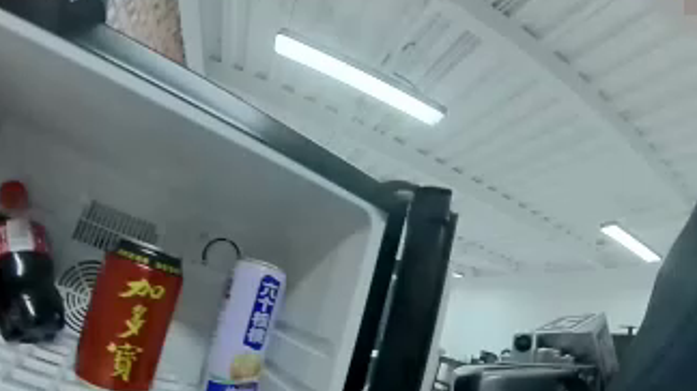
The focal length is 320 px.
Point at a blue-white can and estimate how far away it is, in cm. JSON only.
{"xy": [242, 336], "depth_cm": 28.9}
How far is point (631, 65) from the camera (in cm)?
149.0
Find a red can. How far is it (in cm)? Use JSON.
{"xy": [130, 319], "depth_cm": 21.0}
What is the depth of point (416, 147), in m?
3.203
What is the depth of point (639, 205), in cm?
259.7
